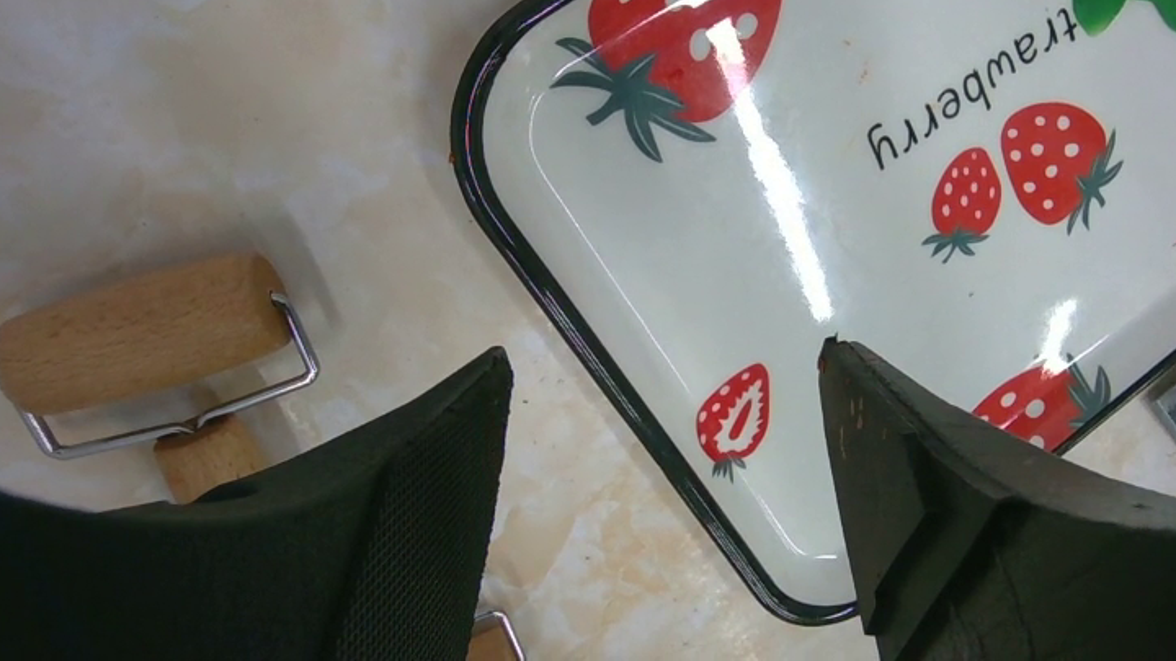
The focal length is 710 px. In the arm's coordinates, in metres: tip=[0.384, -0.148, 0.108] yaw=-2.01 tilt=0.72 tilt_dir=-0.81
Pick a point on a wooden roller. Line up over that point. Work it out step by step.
Wooden roller: pixel (142, 335)
Going straight down, the gripper lands at: (601, 280)
Offset right in the image ≈ -0.115 m
Offset up in the image ≈ 0.001 m
Image right, in the arm's axes = (cos(yaw), sin(yaw)) = (cos(-2.01), sin(-2.01)) = (-0.425, -0.905)
Image up, in the arm's axes = (-sin(yaw), cos(yaw)) = (0.905, -0.425)
Move = offset right × image right + offset up × image up = -0.115 × (-0.425, -0.905) + 0.001 × (0.905, -0.425) = (0.050, 0.104) m
Goal = tip + move = (0.384, -0.148) + (0.050, 0.104) = (0.434, -0.044) m
Length of the move = √(0.050² + 0.104²) = 0.115 m
Already lined up (within 0.02 m)? 0.115 ≥ 0.02, so no
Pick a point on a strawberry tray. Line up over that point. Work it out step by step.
Strawberry tray: pixel (830, 121)
Going straight down, the gripper lands at: (601, 280)
Offset right in the image ≈ 0.078 m
Offset up in the image ≈ 0.050 m
Image right, in the arm's axes = (cos(yaw), sin(yaw)) = (cos(-2.01), sin(-2.01)) = (-0.425, -0.905)
Image up, in the arm's axes = (-sin(yaw), cos(yaw)) = (0.905, -0.425)
Move = offset right × image right + offset up × image up = 0.078 × (-0.425, -0.905) + 0.050 × (0.905, -0.425) = (0.012, -0.092) m
Goal = tip + move = (0.384, -0.148) + (0.012, -0.092) = (0.396, -0.240) m
Length of the move = √(0.012² + (-0.092)²) = 0.093 m
Already lined up (within 0.02 m)? 0.093 ≥ 0.02, so no
